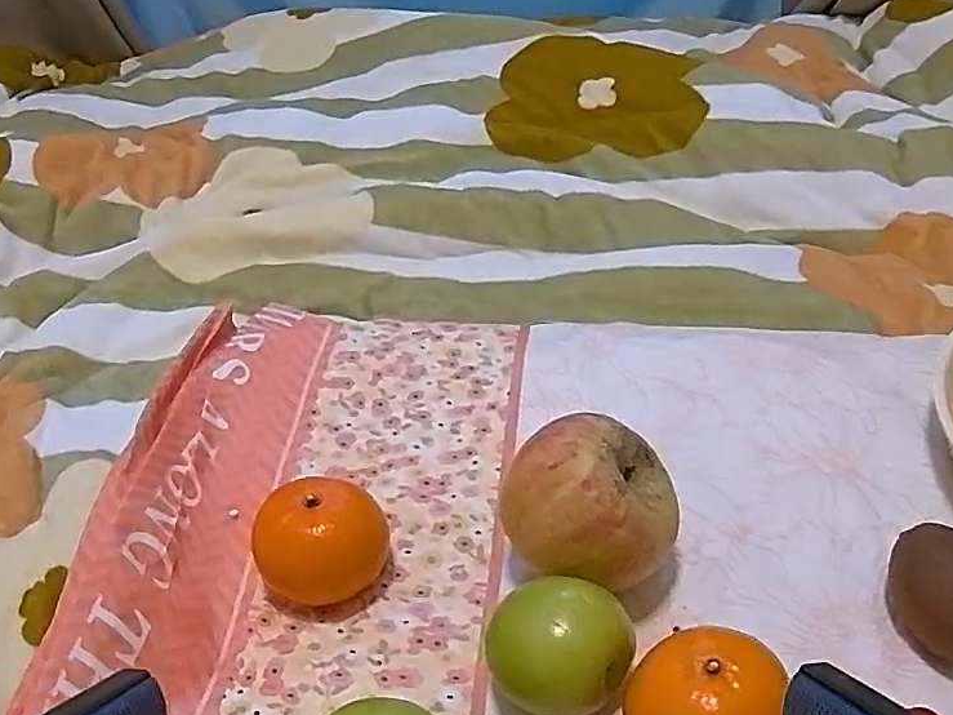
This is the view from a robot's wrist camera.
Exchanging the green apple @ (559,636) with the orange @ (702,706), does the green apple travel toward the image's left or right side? Right.
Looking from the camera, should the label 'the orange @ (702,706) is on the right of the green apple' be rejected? No.
